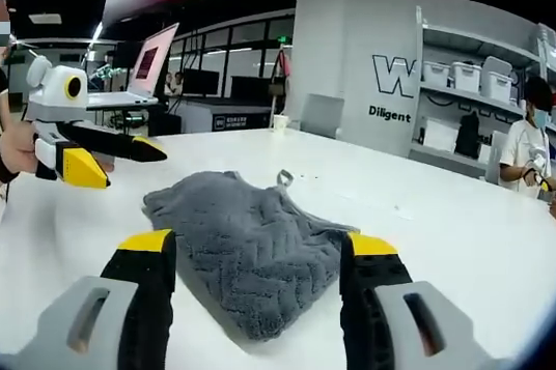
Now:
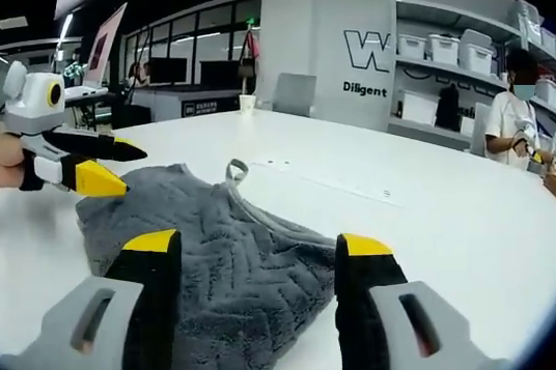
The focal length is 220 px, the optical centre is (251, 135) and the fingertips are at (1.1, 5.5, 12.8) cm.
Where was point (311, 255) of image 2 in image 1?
[337, 237]
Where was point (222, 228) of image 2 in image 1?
[278, 215]
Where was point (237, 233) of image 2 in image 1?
[287, 220]
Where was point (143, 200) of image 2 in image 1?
[210, 197]
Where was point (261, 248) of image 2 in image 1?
[302, 231]
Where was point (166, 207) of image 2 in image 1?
[230, 203]
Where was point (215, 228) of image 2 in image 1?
[273, 215]
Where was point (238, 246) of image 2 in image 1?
[288, 227]
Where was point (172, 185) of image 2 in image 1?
[233, 186]
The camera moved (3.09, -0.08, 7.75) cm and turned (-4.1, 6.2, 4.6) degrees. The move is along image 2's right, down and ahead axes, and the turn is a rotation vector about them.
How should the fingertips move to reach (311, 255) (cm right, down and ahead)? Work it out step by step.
Same point in image 1: (337, 237)
Lens distortion: significant, but it mostly cancels in the depth
Without the rotation = (337, 237) rotated by (4.1, -6.2, -4.6) degrees = (315, 209)
Shift in y = 209 - 255 = -46 px
Pixels from centre = 209 - 135 = 74 px
Depth = (focal length * move down - pixels from centre * move ahead) / shift = (220 * (-0.08) - 74 * 7.75) / (-46) = (-17.6 - 573.5) / (-46) = -591.1 / (-46) = 12.8 cm
Right of the camera ~ 4.0 cm
Down from the camera ~ 8.0 cm
Offset = (right, down, depth) - fingertips = (4.0, 8.0, 12.8) - (1.1, 5.5, 12.8) = (2.9, 2.5, 0.0) cm
Between the fingers? no
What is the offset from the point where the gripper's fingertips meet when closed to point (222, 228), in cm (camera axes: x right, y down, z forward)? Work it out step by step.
Same point in image 1: (278, 215)
Lens distortion: too large to triangulate
Estimated depth ~ 15.5 cm
Right of the camera ~ -2.2 cm
Down from the camera ~ 7.1 cm
Offset = (right, down, depth) - fingertips = (-2.2, 7.1, 15.5) - (1.1, 5.5, 12.8) = (-3.3, 1.6, 2.7) cm
Between the fingers? no
